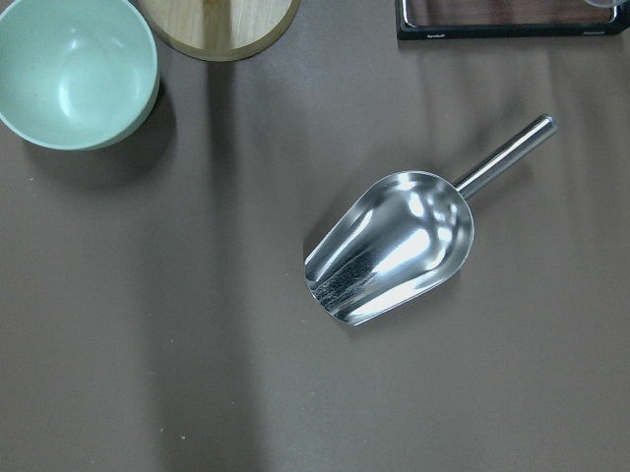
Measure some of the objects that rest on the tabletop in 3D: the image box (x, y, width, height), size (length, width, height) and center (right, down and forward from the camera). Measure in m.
- metal scoop: [305, 115, 252, 210], [0.233, 0.096, 0.052], [0.096, -0.017, 0.387] m

